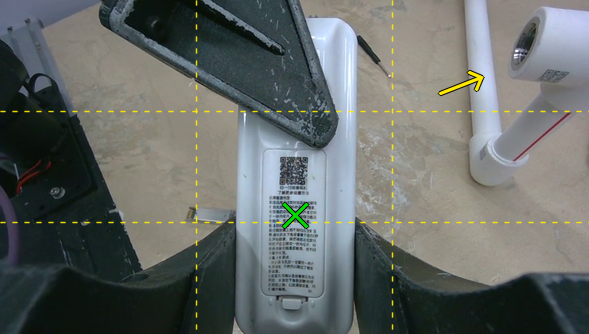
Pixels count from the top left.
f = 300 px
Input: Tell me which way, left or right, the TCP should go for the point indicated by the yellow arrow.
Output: right
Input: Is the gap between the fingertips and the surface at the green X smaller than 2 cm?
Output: nope
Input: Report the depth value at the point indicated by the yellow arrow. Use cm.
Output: approximately 32.6 cm
